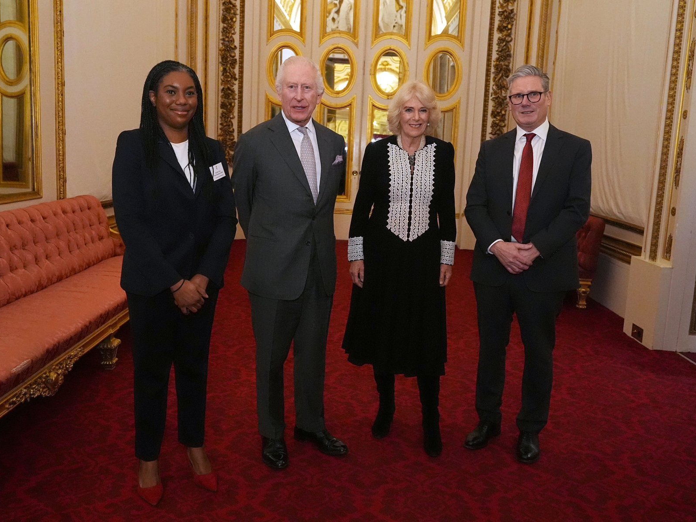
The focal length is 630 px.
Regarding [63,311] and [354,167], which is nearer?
[63,311]

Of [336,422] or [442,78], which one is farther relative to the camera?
[442,78]

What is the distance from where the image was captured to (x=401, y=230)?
2.66 metres

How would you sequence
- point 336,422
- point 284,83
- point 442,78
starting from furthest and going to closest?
1. point 442,78
2. point 336,422
3. point 284,83

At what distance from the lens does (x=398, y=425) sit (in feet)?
10.2

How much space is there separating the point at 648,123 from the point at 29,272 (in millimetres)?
4781

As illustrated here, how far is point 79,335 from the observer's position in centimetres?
327

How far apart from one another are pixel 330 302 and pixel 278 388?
1.40 feet

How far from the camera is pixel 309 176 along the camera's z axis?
2.56 metres

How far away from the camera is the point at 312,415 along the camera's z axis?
9.18 ft

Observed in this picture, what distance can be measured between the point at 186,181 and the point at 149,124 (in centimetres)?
23

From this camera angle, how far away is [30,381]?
281 centimetres

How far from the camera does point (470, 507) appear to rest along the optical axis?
2.39m

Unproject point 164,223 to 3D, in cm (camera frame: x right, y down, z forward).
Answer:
(-64, -13, 220)

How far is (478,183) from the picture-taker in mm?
2806

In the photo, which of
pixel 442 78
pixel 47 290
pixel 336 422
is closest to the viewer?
pixel 336 422

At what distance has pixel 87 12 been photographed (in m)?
4.85

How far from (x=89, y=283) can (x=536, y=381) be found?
282 centimetres

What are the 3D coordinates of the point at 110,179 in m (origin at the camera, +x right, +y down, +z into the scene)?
(-2.15, -0.74, 5.67)

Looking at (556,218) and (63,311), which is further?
(63,311)

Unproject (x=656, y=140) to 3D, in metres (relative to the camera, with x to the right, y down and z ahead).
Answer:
(2.31, -0.90, 4.67)

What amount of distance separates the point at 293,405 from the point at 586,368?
6.63 ft

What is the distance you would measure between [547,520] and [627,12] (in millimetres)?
4911
